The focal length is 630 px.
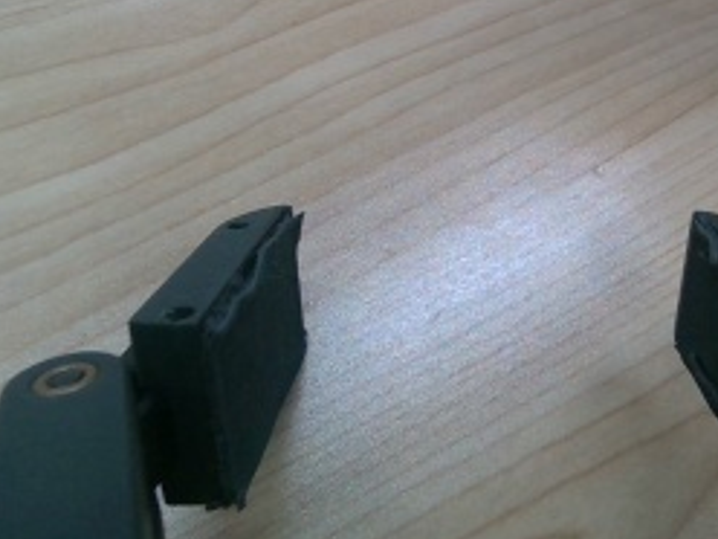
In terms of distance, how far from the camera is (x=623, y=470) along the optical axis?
10.0 centimetres

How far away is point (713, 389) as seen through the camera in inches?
3.24

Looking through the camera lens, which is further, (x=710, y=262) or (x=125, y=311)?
(x=125, y=311)

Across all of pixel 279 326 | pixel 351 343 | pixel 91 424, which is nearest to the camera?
pixel 91 424

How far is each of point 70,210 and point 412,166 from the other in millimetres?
62

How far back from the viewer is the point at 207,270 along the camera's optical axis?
78 mm

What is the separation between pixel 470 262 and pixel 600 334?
0.03 meters

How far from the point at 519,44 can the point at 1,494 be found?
132mm

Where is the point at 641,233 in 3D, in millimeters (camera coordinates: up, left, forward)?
(7, -58, 122)

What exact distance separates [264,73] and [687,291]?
0.309ft

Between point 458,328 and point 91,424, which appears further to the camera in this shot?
point 458,328

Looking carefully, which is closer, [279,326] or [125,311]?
[279,326]

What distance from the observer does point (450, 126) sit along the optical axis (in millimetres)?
132

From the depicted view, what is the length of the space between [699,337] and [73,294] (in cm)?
9.9

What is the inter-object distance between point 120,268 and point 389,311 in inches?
1.82

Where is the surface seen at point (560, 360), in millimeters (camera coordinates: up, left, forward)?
(-16, -36, 108)

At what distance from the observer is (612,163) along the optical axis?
129 mm

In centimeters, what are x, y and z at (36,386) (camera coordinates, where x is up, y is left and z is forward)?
(-1.2, 3.2, 6.8)

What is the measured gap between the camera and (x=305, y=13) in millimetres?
145

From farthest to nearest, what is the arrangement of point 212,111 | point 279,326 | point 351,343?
point 212,111
point 351,343
point 279,326

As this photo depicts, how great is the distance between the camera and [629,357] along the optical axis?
10.9cm

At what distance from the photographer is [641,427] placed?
10.3 cm

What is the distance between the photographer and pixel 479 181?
0.412 ft
